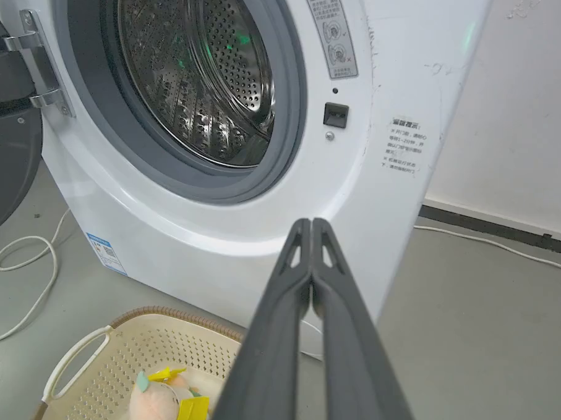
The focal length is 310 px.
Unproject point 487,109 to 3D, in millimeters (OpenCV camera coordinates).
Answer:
(482, -237, 664)

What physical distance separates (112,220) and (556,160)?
3.174ft

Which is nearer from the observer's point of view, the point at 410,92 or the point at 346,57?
the point at 410,92

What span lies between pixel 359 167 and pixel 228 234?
0.826ft

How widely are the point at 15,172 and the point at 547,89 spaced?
0.984 meters

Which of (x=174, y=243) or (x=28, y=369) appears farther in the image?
(x=28, y=369)

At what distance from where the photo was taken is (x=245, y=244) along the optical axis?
458 millimetres

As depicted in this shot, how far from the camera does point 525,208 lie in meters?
0.739

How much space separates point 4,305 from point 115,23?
66.2 cm

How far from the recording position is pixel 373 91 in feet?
0.782

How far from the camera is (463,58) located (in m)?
0.199

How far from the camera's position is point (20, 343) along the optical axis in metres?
0.626

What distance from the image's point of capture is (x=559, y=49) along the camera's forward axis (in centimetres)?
54.6

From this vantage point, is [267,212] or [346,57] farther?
[267,212]

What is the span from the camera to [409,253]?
30.95 inches

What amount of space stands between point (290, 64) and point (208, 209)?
253mm

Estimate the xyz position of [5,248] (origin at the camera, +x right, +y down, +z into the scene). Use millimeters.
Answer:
(-723, 102, 823)

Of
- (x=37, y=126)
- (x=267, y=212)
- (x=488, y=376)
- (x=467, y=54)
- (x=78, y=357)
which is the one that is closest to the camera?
(x=467, y=54)

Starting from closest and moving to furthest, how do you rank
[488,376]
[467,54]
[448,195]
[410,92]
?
[467,54], [410,92], [488,376], [448,195]

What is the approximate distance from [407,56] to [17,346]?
0.836 meters

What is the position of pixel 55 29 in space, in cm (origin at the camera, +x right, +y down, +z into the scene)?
(-27.8, -22.4, 38.1)

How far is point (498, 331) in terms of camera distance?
1.995 ft

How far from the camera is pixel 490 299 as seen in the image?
0.668m
